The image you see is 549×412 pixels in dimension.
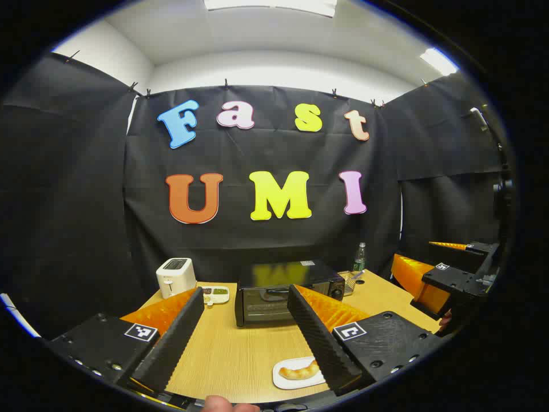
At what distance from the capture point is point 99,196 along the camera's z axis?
53.1cm

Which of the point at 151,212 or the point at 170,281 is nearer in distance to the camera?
the point at 170,281

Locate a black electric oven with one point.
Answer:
[285, 290]

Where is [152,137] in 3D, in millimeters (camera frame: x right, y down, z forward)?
(-674, -458, 798)

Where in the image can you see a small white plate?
(283,381)

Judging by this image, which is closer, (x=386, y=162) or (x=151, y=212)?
(x=151, y=212)

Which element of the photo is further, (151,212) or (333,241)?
(333,241)

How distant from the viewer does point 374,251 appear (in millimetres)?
958

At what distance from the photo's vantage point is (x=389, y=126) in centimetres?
100.7

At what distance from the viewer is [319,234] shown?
3.140 feet

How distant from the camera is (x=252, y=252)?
898 mm

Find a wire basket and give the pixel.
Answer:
(349, 281)

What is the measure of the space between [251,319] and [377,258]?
88.1 cm

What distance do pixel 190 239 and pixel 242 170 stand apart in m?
0.487

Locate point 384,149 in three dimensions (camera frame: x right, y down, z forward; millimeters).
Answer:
(760, -428, 1022)

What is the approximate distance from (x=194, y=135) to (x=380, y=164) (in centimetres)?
113.8

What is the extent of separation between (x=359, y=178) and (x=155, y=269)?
128.0 cm

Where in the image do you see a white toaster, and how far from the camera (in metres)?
[174,277], 0.521 metres

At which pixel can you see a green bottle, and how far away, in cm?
(359, 257), 72.1 cm

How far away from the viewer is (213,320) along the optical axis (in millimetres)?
451

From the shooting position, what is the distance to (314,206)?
0.971 metres

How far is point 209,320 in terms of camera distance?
1.466 ft
